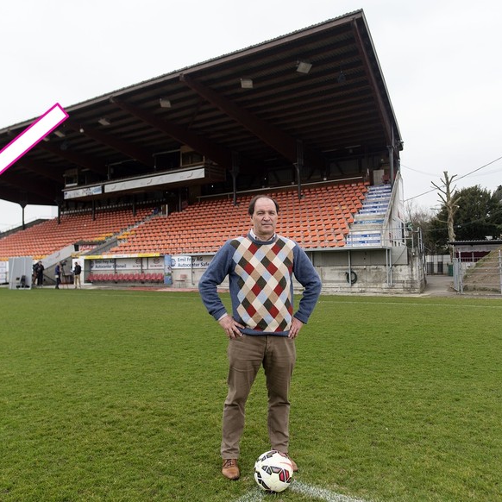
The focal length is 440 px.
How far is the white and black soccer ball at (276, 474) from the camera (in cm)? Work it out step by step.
Opposite edges: (273, 450), (273, 493)
Real size ≈ 27.7 cm
Size in the image = 493 - 450 = 43 px
Depth = focal length × real size / size in the image = 440 × 27.7 / 43 = 283.4 cm
